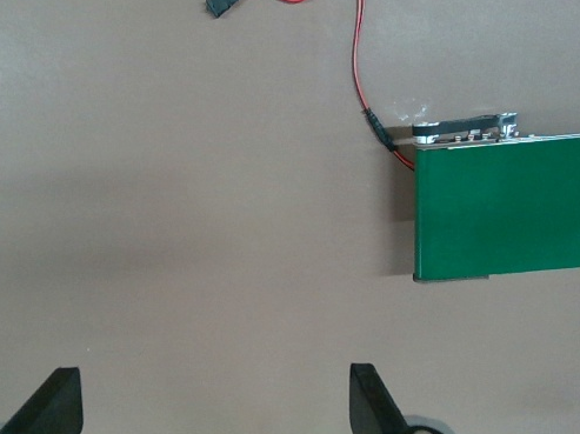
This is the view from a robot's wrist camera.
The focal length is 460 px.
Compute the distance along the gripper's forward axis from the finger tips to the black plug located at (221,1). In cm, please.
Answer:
35.0 cm ahead.
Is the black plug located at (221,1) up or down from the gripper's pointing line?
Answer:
You'd move up.
